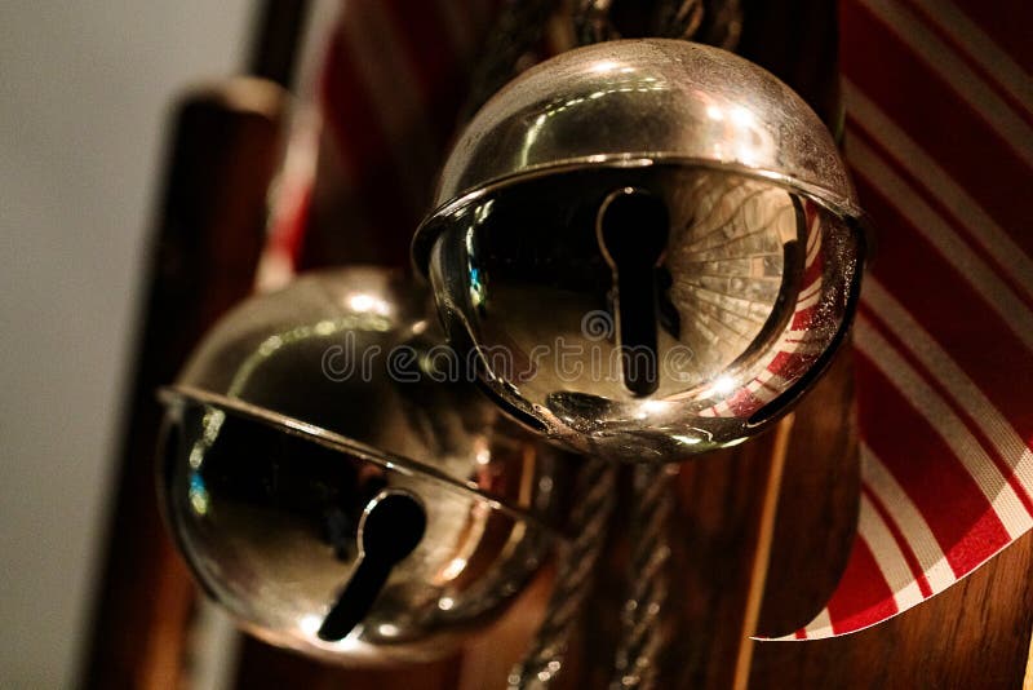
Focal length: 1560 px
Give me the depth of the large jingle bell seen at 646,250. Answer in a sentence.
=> The distance between the lens and the large jingle bell seen at 646,250 is 8.3 inches.
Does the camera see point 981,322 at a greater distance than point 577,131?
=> Yes
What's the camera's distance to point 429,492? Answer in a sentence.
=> From the viewpoint of this photo, point 429,492 is 9.8 inches away.
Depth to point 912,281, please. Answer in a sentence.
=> The camera is separated from point 912,281 by 10.1 inches.
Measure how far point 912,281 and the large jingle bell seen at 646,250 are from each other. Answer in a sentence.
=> The large jingle bell seen at 646,250 lies at a distance from point 912,281 of about 2.6 inches.
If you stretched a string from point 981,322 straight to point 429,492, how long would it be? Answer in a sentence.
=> The distance of point 981,322 from point 429,492 is about 3.6 inches.
